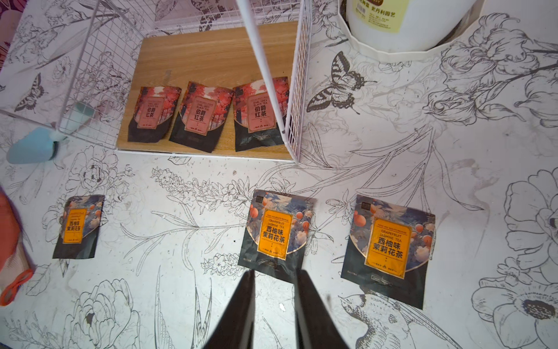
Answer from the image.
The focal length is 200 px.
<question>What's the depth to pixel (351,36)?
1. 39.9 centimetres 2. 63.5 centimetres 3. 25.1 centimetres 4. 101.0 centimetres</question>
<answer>3.</answer>
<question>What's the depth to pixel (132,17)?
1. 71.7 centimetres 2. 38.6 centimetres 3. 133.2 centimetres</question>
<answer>2.</answer>
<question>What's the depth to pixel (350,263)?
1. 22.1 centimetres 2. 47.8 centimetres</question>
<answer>1.</answer>
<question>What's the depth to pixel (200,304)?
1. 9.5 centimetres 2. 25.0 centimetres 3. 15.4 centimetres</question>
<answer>2.</answer>
